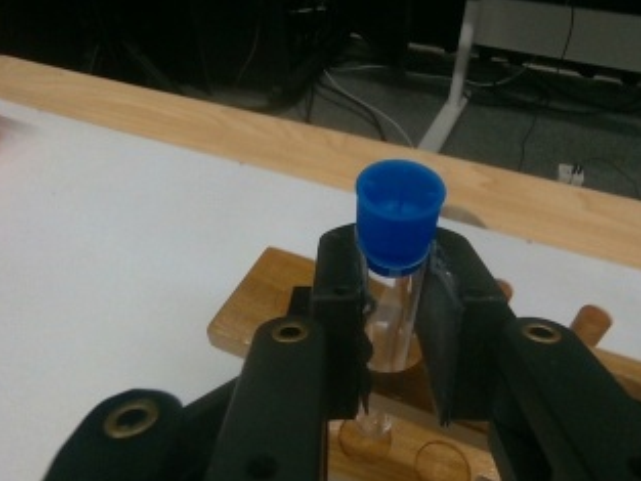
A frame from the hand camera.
Question: Guess how far point x=56, y=338 is from the lens. [centimetres]
Answer: 22

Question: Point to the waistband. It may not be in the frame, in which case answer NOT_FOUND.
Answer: NOT_FOUND

Question: How much more remote from the camera is point x=142, y=193 than the blue-capped tube located at x=398, y=250? [centimetres]
It may not be in the frame, in which case answer NOT_FOUND.
Answer: 23

Question: depth from camera for point x=277, y=132
[centimetres]
Answer: 39

